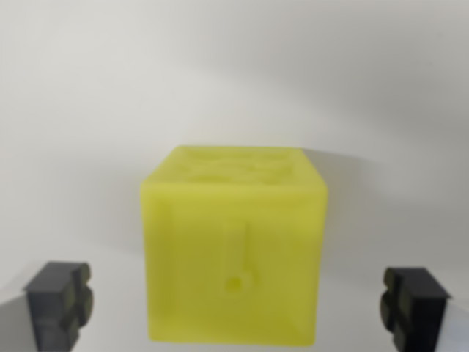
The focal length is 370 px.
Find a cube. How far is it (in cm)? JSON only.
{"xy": [233, 215], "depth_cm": 11.3}
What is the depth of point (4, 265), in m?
0.172
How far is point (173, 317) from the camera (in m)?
0.121
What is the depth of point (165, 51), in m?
0.146
